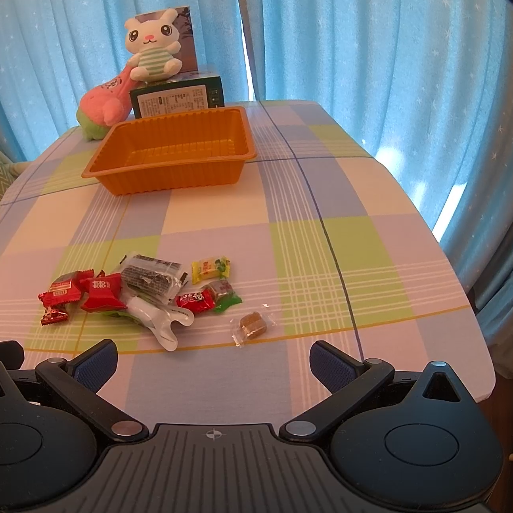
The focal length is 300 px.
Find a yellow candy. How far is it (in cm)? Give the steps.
Position in the image: (210, 269)
Endpoints: (191, 273), (230, 265)
Size in pixels = sqrt((230 - 191)^2 + (273 - 265)^2) = 40 px
True size ≈ 4.4 cm
Distance from the camera = focal length * true size / size in pixels = 300 * 4.4 / 40 = 33.0 cm
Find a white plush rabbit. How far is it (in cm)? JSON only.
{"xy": [153, 47], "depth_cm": 50.1}
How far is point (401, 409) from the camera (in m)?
0.056
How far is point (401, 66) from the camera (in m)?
0.590
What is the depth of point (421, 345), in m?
0.241
